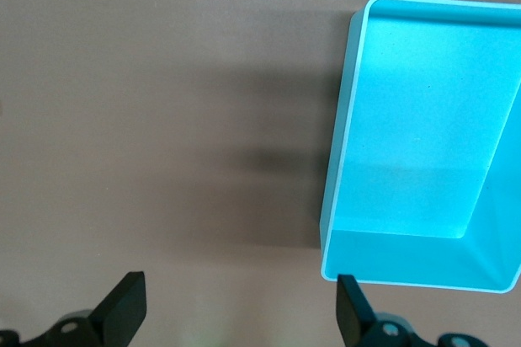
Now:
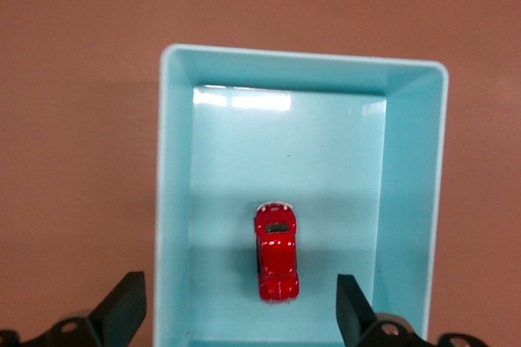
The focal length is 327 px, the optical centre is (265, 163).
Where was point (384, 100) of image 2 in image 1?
out of view
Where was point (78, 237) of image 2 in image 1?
[242, 149]
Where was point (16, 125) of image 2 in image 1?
[191, 53]
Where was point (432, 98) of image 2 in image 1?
out of view
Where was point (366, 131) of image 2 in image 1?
[508, 65]
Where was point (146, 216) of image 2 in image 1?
[298, 135]
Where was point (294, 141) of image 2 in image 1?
[437, 73]
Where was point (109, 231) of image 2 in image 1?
[267, 145]
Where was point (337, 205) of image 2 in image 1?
[463, 131]
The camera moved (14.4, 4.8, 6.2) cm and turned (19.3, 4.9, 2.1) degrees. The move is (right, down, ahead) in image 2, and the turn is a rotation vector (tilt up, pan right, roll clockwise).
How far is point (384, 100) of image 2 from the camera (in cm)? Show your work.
Same point in image 1: out of view, so can't triangulate
Depth by eye ≈ 37.9 cm
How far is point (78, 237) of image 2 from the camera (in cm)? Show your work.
Same point in image 1: (242, 149)
Lens distortion: small
Without the rotation = (242, 149) rotated by (-19.3, -4.9, -2.1) degrees = (213, 264)
Disparity in x = 213 - 78 = 135 px
Pixels from centre = 213 - 265 = -52 px
Depth = (focal length * move right - pixels from centre * move ahead) / disparity = (327 * 14.4 - (-52) * 6.2) / 135 = (4708.8 - (-322.4)) / 135 = 5031.2 / 135 = 37.3 cm
